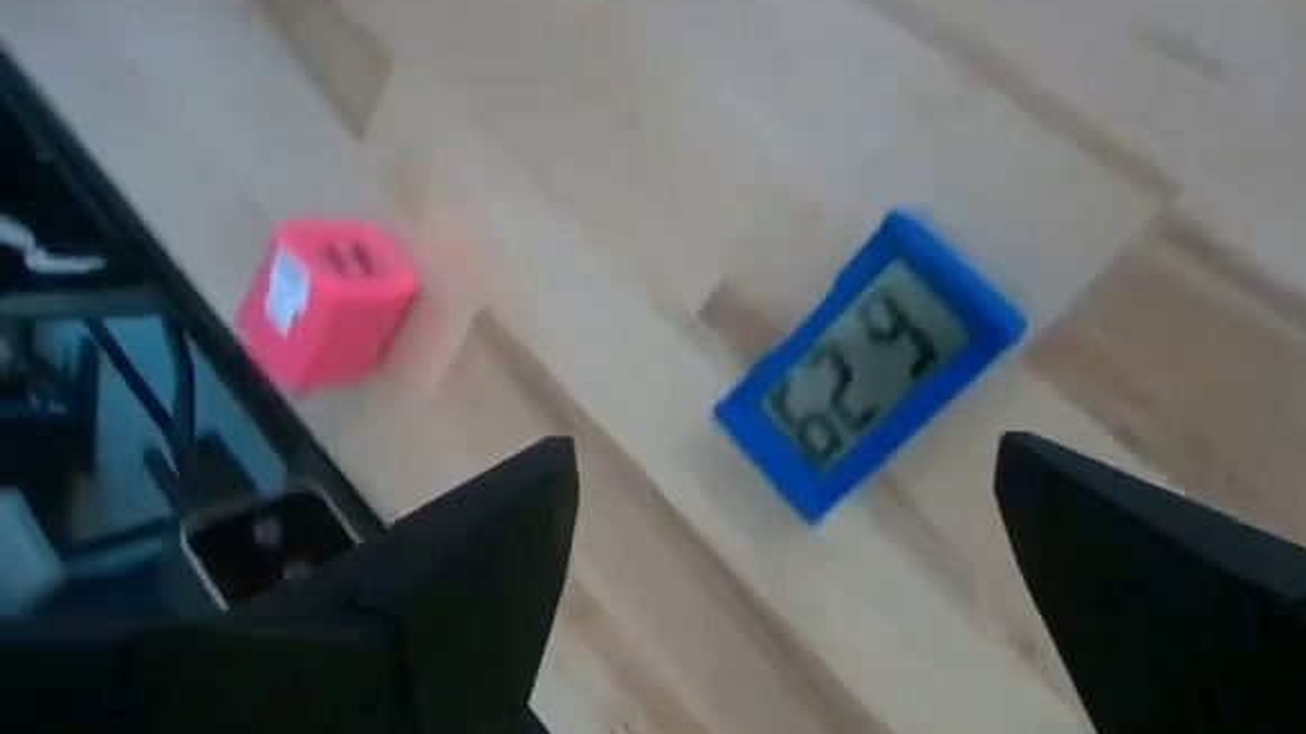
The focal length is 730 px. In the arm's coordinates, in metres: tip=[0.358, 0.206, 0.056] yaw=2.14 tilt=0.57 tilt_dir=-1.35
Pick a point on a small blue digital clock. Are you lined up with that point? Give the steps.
Small blue digital clock: pixel (914, 324)
Going straight down, the gripper lands at: (905, 389)
Offset right in the image ≈ 0.001 m
Offset up in the image ≈ 0.013 m
Image right, in the arm's axes = (cos(yaw), sin(yaw)) = (cos(2.14), sin(2.14)) = (-0.539, 0.842)
Image up, in the arm's axes = (-sin(yaw), cos(yaw)) = (-0.842, -0.539)
Move = offset right × image right + offset up × image up = 0.001 × (-0.539, 0.842) + 0.013 × (-0.842, -0.539) = (-0.011, -0.006) m
Goal = tip + move = (0.358, 0.206) + (-0.011, -0.006) = (0.347, 0.200) m
Length of the move = √((-0.011)² + (-0.006)²) = 0.013 m
Lined up (within 0.02 m)? 0.013 < 0.02, so yes
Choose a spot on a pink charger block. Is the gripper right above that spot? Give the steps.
Pink charger block: pixel (337, 281)
Going straight down, the gripper lands at: (905, 389)
Offset right in the image ≈ -0.156 m
Offset up in the image ≈ 0.016 m
Image right, in the arm's axes = (cos(yaw), sin(yaw)) = (cos(2.14), sin(2.14)) = (-0.539, 0.842)
Image up, in the arm's axes = (-sin(yaw), cos(yaw)) = (-0.842, -0.539)
Move = offset right × image right + offset up × image up = -0.156 × (-0.539, 0.842) + 0.016 × (-0.842, -0.539) = (0.071, -0.140) m
Goal = tip + move = (0.358, 0.206) + (0.071, -0.140) = (0.429, 0.066) m
Length of the move = √(0.071² + (-0.140)²) = 0.157 m
Lined up (within 0.02 m)? 0.157 ≥ 0.02, so no
